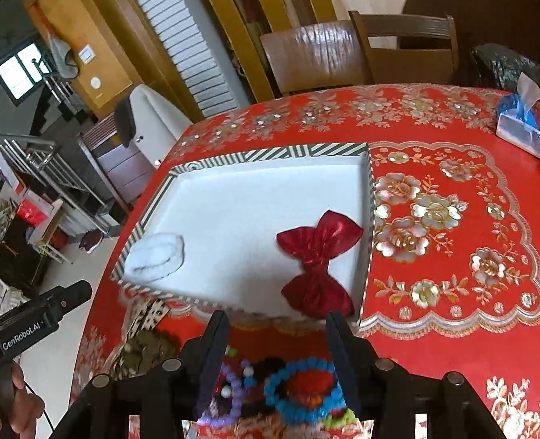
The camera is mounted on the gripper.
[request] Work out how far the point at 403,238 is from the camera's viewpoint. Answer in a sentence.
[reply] That's 23.3cm.
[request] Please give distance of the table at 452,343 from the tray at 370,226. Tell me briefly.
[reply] Close to 13.6cm.
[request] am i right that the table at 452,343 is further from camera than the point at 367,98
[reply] No
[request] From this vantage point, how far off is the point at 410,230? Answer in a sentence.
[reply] It's about 23.6cm away.
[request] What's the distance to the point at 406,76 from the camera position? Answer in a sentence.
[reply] I'd estimate 67.7cm.
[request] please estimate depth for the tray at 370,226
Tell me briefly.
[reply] 22.4cm or so.
